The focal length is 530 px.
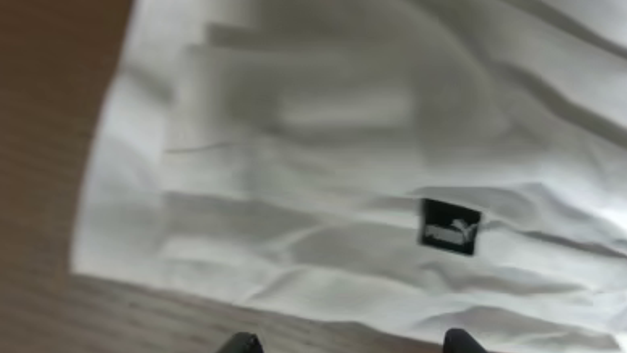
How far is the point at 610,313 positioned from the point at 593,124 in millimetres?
63

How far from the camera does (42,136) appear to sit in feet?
0.51

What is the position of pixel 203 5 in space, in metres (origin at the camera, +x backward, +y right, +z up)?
(-0.147, -0.031, 0.048)

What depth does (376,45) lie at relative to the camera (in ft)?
0.49

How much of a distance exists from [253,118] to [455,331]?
0.09 m

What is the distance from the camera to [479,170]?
156 mm

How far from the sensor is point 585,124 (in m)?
0.16

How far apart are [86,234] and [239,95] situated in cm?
6.4

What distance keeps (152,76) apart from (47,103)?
3.1 centimetres

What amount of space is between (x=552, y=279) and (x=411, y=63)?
8.1cm

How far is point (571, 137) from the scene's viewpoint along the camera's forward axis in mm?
154

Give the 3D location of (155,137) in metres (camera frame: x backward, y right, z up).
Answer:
(-0.156, -0.046, 0.011)

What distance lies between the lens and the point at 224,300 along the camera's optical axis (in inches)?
6.61

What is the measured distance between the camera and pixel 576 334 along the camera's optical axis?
171 mm

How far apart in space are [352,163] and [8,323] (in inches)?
4.68

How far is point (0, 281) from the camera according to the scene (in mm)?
165

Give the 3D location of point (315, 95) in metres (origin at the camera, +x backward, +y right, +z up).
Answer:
(-0.152, 0.001, 0.023)

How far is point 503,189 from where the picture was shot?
0.16 meters
